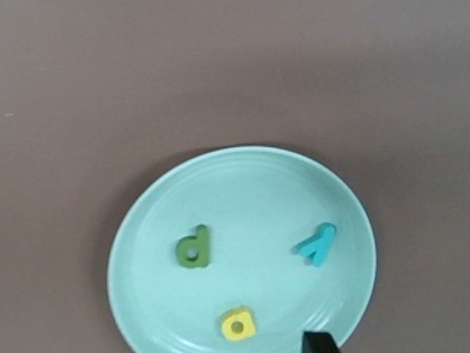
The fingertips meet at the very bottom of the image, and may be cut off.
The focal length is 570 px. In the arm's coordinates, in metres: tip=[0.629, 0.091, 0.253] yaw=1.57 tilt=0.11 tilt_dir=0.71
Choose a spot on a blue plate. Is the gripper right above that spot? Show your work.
Blue plate: at (263, 200)
Where the gripper would land: (132, 150)
Error right in the image ≈ 0.097 m
Error up in the image ≈ -0.041 m
Image right, in the arm's axes = (cos(yaw), sin(yaw)) = (cos(1.57), sin(1.57)) = (0.001, 1.000)
Image up, in the arm's axes = (-sin(yaw), cos(yaw)) = (-1.000, 0.001)
Move = error right × image right + error up × image up = 0.097 × (0.001, 1.000) + (-0.041) × (-1.000, 0.001) = (0.041, 0.097) m
Goal = tip + move = (0.629, 0.091) + (0.041, 0.097) = (0.670, 0.188) m
Distance to move = √(0.041² + 0.097²) = 0.105 m
Lined up (within 0.02 m)? 0.105 ≥ 0.02, so no
